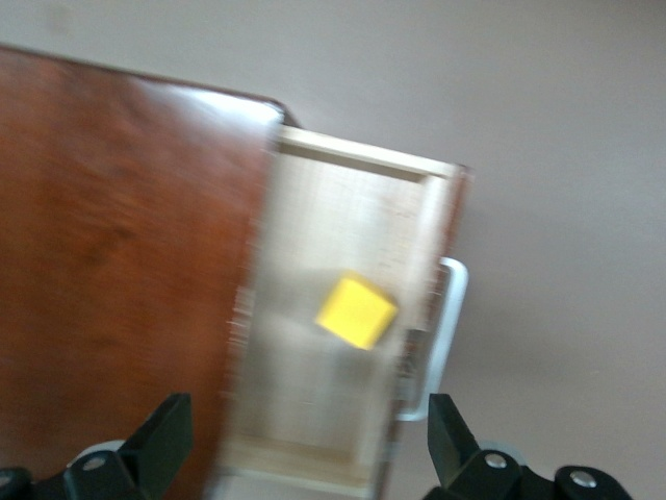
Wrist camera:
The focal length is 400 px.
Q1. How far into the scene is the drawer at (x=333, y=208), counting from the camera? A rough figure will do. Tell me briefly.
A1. The camera sees the drawer at (x=333, y=208) at a depth of 15 in.

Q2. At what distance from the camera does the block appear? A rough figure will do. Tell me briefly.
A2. The camera sees the block at a depth of 14 in.

